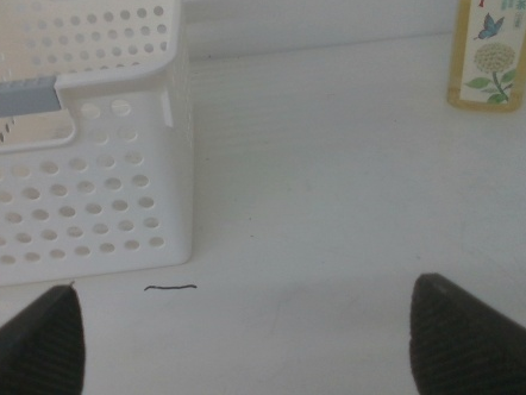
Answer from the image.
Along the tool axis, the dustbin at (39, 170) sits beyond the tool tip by 15.9 cm.
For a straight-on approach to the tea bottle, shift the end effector 19.8 cm to the right and 2.7 cm up.
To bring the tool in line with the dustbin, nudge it left.
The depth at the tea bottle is 40.6 cm.
